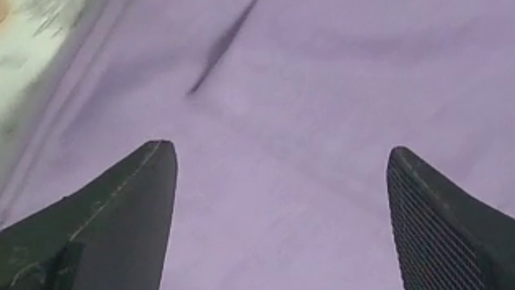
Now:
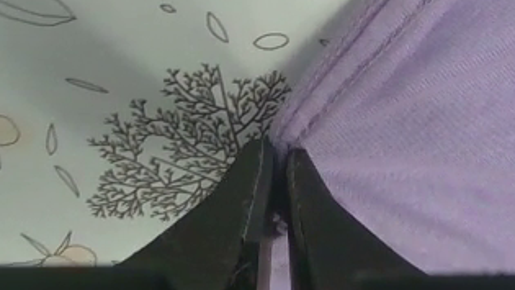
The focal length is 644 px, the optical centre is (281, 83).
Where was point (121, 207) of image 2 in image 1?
out of view
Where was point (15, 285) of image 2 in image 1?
on the gripper
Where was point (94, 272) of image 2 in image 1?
on the gripper
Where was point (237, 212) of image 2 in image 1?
on the gripper
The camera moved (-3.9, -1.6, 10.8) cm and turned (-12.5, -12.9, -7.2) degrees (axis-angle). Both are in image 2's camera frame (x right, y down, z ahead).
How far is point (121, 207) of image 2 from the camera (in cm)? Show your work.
Same point in image 1: out of view, so can't triangulate
Depth by eye: about 15.9 cm
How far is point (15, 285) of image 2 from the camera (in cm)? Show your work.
Same point in image 1: it moves with the camera, so can't triangulate
Depth by eye: about 3.2 cm
